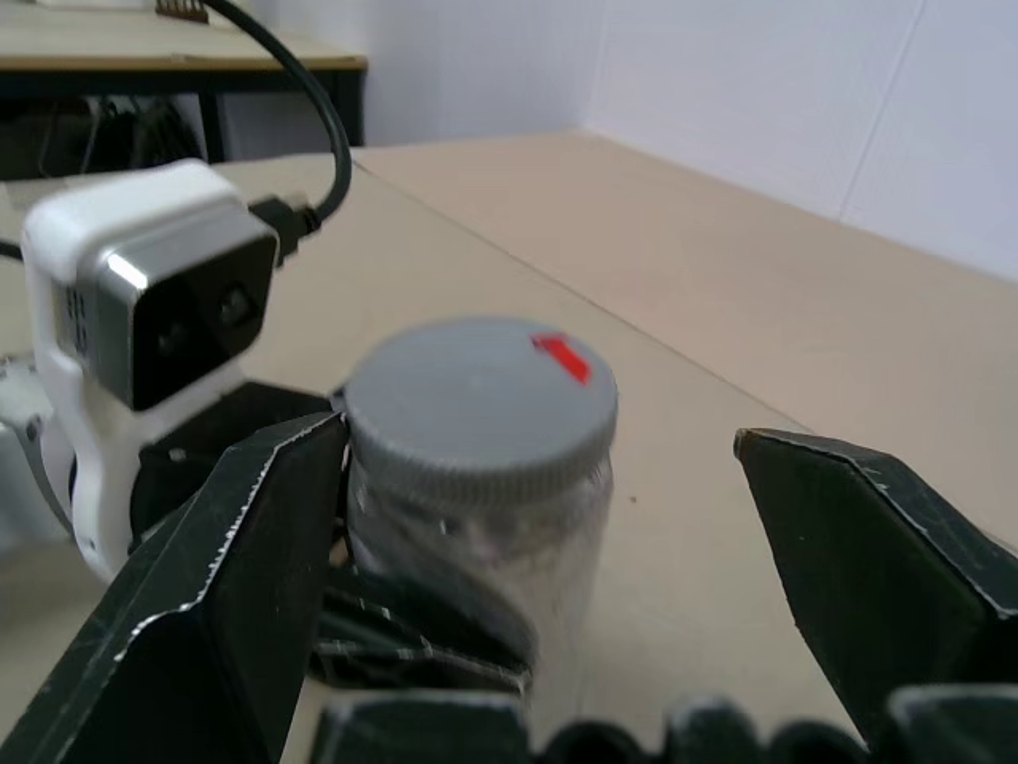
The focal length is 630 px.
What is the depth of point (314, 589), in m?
0.08
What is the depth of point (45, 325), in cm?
13.4
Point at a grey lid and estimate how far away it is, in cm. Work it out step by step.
Position in the image: (485, 409)
Edges: (352, 429), (617, 392)
Size in pixels = √((617 − 352)² + (429 − 392)²) = 268 px
True size ≈ 4.7 cm
Depth = focal length × true size ÷ size in pixels = 630 × 4.7 ÷ 268 = 11.0 cm
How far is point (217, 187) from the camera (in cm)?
14.5
